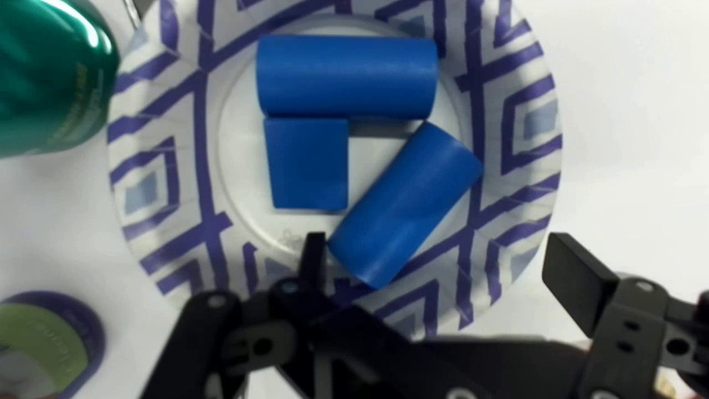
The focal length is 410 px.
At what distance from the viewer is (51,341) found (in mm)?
153

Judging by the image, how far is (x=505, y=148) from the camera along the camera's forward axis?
15.5cm

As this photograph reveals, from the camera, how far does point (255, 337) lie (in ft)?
0.366

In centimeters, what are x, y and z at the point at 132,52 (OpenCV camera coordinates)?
(-7.3, -4.9, 13.2)

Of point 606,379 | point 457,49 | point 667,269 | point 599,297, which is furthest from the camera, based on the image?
point 667,269

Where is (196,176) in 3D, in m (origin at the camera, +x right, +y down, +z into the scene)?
(-0.062, -0.010, 0.158)

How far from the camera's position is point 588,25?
0.547ft

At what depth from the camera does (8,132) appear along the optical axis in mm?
115

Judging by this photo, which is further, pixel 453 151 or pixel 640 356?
pixel 453 151

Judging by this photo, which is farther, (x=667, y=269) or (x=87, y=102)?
(x=667, y=269)

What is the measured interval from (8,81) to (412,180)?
12.5 centimetres

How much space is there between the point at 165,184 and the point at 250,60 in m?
0.057

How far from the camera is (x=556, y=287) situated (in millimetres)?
149

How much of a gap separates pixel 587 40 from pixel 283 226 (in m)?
0.149

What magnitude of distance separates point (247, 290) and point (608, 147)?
0.164m

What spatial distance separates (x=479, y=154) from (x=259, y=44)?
0.093m

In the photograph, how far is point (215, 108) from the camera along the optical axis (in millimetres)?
159

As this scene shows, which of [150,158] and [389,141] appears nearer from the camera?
[150,158]

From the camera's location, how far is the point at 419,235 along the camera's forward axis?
15.9cm

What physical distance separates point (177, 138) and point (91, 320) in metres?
0.091

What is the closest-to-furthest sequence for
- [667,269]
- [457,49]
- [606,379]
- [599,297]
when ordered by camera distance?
[606,379]
[599,297]
[457,49]
[667,269]

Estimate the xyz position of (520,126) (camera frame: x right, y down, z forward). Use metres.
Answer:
(0.060, -0.027, 0.149)

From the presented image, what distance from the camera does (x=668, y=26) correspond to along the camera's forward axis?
16.8cm
